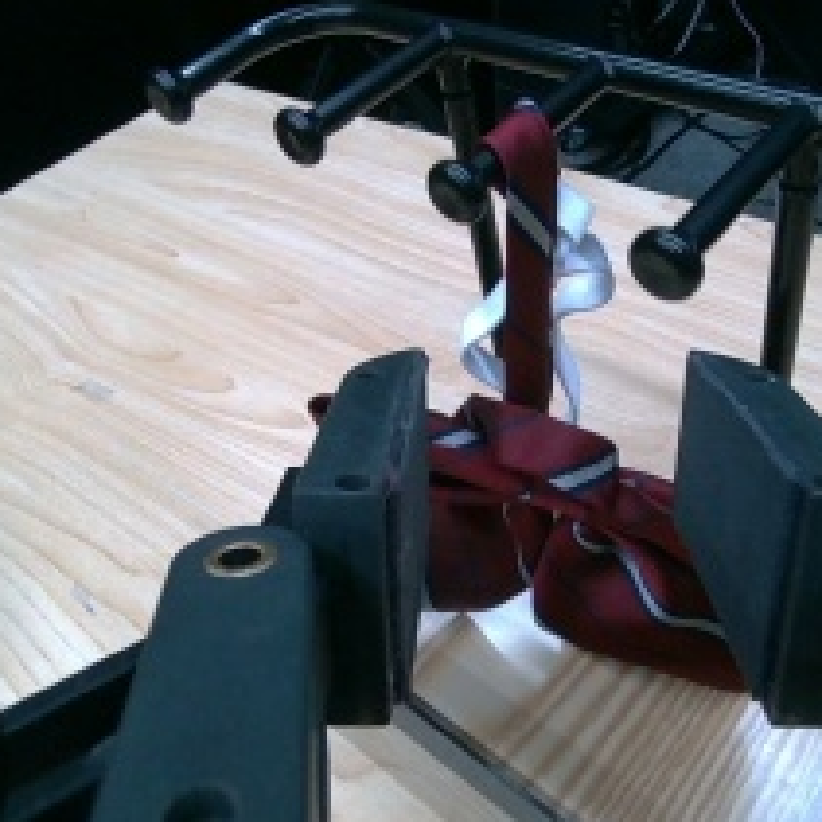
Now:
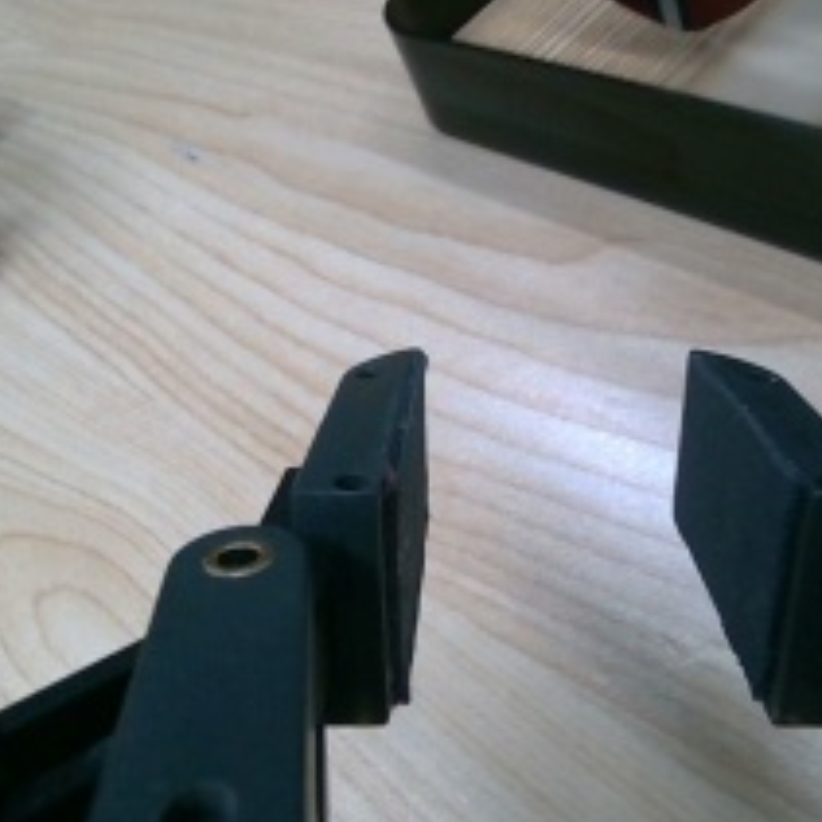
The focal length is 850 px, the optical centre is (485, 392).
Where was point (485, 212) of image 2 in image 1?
hidden
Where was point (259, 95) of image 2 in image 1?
[147, 552]
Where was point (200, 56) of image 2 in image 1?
[104, 494]
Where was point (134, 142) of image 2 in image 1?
[41, 578]
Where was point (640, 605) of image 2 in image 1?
out of view
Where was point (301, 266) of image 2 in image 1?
hidden
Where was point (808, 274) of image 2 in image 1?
out of view
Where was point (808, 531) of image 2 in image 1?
on the gripper
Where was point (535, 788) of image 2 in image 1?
out of view
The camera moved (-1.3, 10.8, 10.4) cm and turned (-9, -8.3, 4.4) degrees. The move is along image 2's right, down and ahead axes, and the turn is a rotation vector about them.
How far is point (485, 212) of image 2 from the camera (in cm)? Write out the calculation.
In image 1: hidden, so can't triangulate
Depth ≈ 19.7 cm
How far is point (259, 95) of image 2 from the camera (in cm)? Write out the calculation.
In image 1: (147, 552)
Lens distortion: small
Without the rotation = (147, 552) rotated by (9, 8.3, -4.4) degrees = (295, 432)
Shift in y = 432 - 95 = 337 px
Pixels from centre = 432 - 392 = 40 px
Depth = (focal length · move down - pixels from centre · move ahead) / shift = (850 · 10.8 - 40 · 10.4) / 337 = (9180 - 416) / 337 = 8764 / 337 = 26.0 cm
